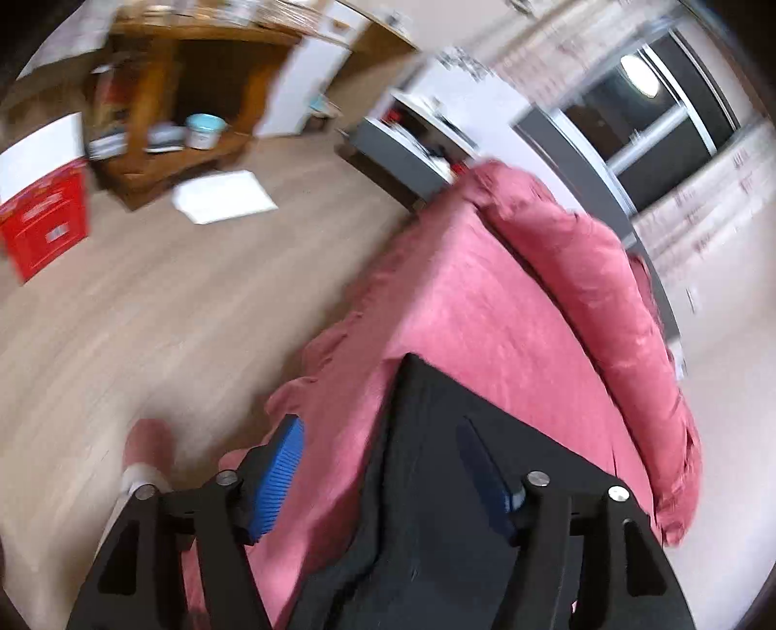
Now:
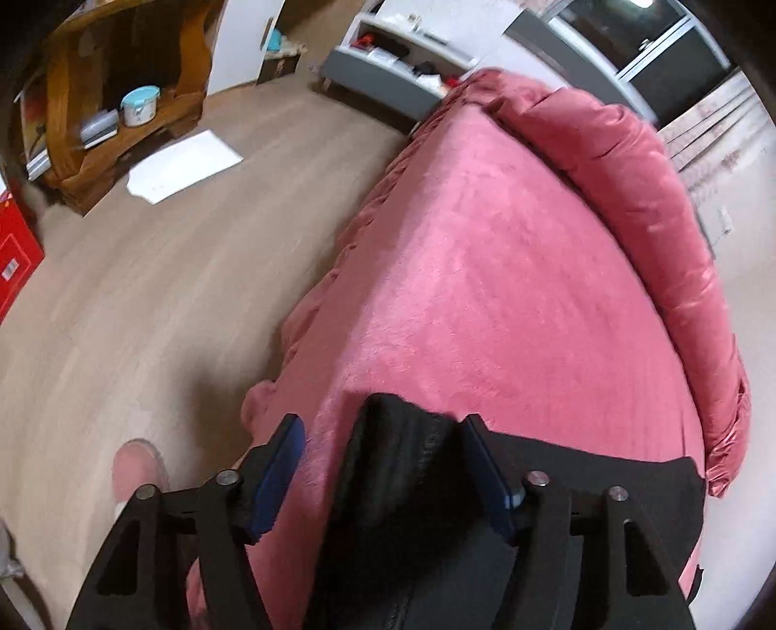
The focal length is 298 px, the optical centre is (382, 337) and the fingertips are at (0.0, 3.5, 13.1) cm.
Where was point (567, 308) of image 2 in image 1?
[506, 346]
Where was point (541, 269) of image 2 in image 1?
[491, 323]
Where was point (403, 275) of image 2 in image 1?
[419, 313]
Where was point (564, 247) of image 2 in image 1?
[512, 313]
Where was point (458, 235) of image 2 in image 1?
[445, 298]
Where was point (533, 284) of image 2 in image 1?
[485, 330]
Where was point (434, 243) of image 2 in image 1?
[433, 299]
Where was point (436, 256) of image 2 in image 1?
[434, 306]
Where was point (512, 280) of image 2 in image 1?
[473, 326]
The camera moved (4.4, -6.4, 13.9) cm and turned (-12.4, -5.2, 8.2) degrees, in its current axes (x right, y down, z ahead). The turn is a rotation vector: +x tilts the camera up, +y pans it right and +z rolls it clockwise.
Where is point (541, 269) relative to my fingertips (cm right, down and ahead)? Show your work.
Match in image 1: (491, 323)
Lens distortion: too large to triangulate
Depth by eye ≈ 18.7 cm
Right of the camera ≈ 11.3 cm
Down from the camera ≈ -4.9 cm
From the fingertips = (right, down, depth) - fingertips = (11.3, -4.9, 18.7) - (0.0, 3.5, 13.1) = (11.3, -8.4, 5.6) cm
Between the fingers? no
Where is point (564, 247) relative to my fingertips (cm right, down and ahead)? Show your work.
Match in image 1: (512, 313)
Lens distortion: too large to triangulate
Depth by eye ≈ 22.1 cm
Right of the camera ≈ 16.2 cm
Down from the camera ≈ -8.0 cm
From the fingertips = (right, down, depth) - fingertips = (16.2, -8.0, 22.1) - (0.0, 3.5, 13.1) = (16.2, -11.5, 9.0) cm
Between the fingers? no
